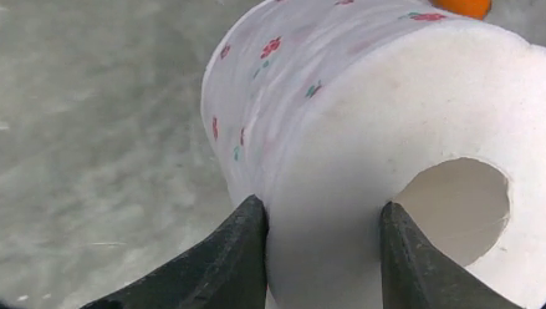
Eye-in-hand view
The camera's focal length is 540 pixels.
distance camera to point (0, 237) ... 0.30 metres.
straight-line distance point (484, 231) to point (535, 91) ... 0.04 metres.
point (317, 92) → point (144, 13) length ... 0.20 metres.
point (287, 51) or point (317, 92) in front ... Point (317, 92).
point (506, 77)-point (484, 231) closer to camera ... Point (506, 77).
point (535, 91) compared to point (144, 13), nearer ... Point (535, 91).
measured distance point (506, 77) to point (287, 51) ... 0.06 metres.
